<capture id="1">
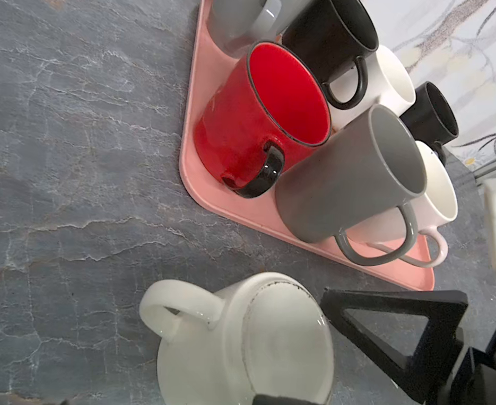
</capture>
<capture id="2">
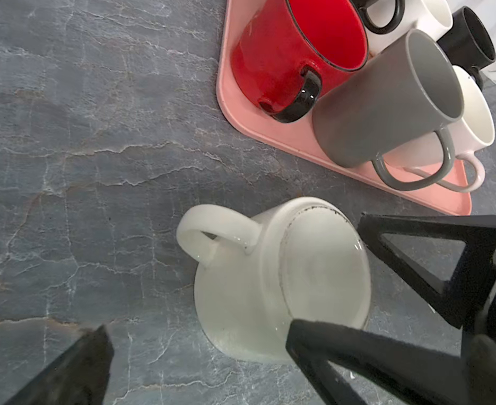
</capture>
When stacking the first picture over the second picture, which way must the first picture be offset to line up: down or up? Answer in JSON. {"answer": "up"}
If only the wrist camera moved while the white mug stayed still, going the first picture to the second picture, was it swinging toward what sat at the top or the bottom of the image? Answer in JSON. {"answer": "the bottom"}
